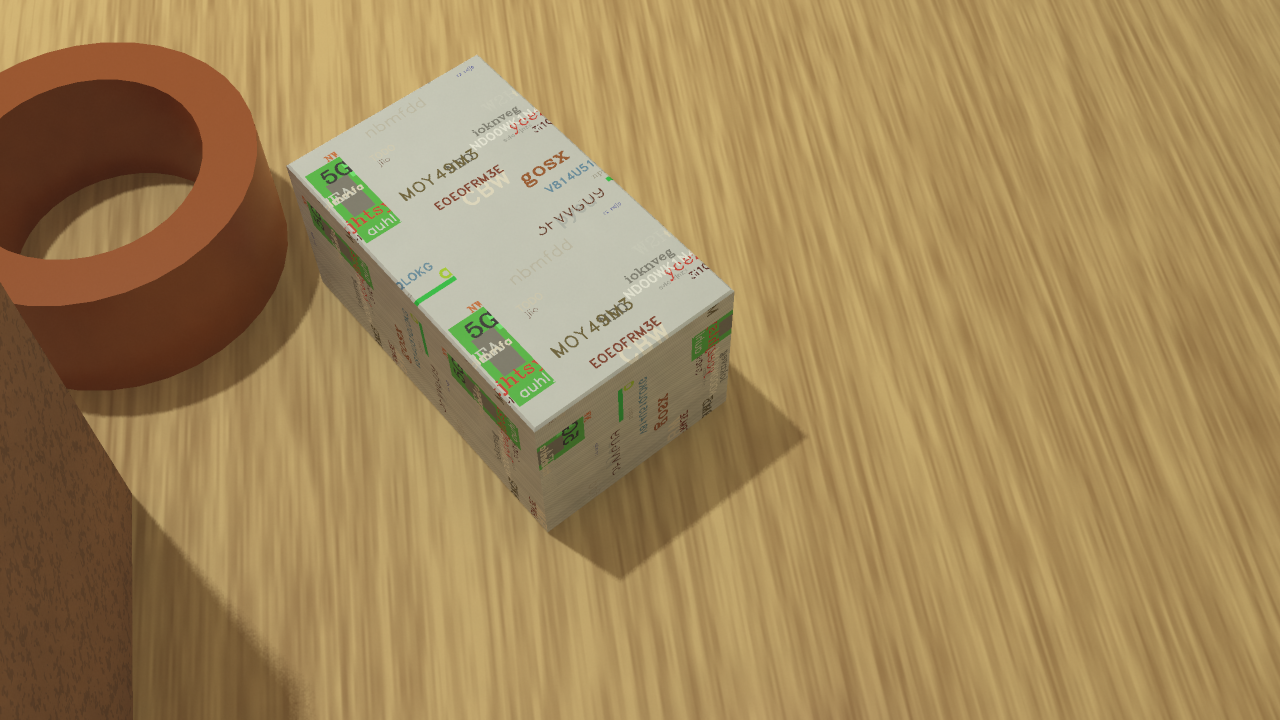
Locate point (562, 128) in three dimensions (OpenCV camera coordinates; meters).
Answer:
(-0.029, -0.086, 0.546)

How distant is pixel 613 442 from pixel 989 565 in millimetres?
120

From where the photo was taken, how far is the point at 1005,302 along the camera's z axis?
501 millimetres

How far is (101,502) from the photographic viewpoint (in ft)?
1.403

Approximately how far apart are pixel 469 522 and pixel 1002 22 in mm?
291

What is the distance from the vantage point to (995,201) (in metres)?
0.526

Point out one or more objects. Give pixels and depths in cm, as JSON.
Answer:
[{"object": "box", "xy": [517, 286], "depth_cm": 43.0}]

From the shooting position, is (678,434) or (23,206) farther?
(23,206)

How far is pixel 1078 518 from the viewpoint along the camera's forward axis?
0.456 m

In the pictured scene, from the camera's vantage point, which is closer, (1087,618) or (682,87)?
(1087,618)

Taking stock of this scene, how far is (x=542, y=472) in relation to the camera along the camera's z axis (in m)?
0.423

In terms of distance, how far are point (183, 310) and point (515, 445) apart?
0.123 metres

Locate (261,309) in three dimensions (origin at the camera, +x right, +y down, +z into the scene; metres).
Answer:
(-0.128, -0.017, 0.501)

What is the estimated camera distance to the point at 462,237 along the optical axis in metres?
0.440

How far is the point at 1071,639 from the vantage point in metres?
0.434

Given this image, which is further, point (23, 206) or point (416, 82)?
point (416, 82)

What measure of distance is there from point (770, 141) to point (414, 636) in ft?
0.737

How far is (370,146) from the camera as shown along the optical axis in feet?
1.509
